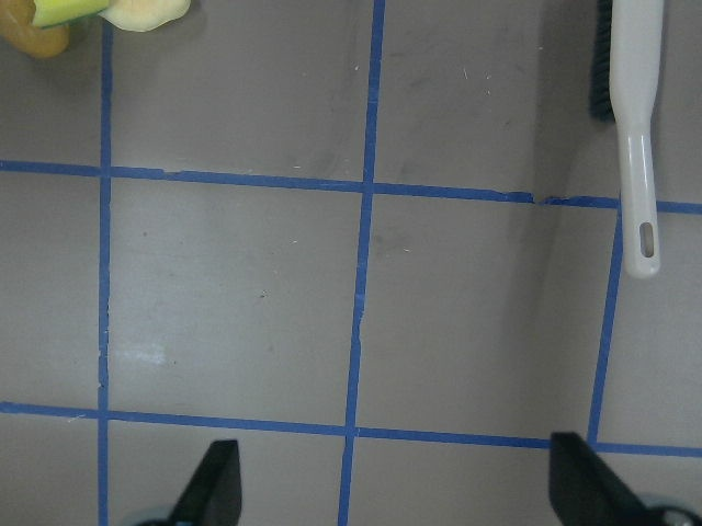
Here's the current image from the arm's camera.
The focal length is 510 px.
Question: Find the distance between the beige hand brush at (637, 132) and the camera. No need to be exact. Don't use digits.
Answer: Four hundred six millimetres

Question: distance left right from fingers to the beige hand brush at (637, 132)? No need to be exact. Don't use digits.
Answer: Right by two hundred fourteen millimetres

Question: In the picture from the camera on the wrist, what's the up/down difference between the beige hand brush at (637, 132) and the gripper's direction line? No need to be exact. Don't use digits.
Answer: Up by one hundred thirty-eight millimetres

